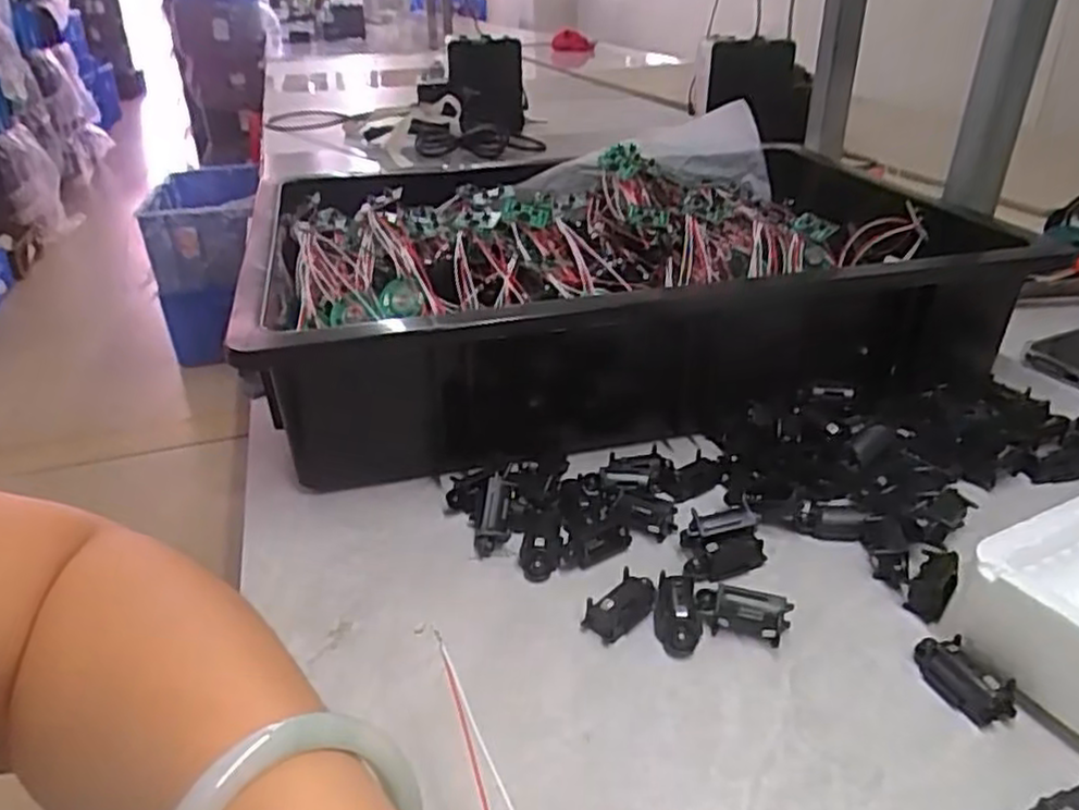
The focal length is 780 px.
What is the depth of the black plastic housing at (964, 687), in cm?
28.1
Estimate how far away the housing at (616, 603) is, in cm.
31.6
